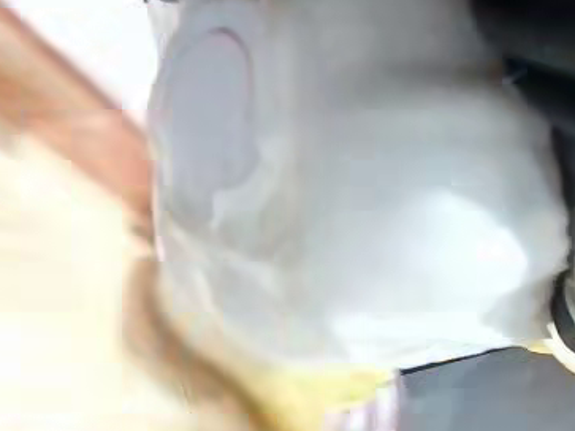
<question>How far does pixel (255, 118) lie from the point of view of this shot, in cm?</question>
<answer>7.8</answer>
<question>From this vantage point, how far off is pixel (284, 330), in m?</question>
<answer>0.086</answer>
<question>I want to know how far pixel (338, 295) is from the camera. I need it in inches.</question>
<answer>3.0</answer>
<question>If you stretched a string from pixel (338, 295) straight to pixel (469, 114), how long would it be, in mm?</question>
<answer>34</answer>
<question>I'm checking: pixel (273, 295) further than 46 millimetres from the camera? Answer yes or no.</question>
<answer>Yes</answer>
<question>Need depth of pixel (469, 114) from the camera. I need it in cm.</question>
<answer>6.6</answer>
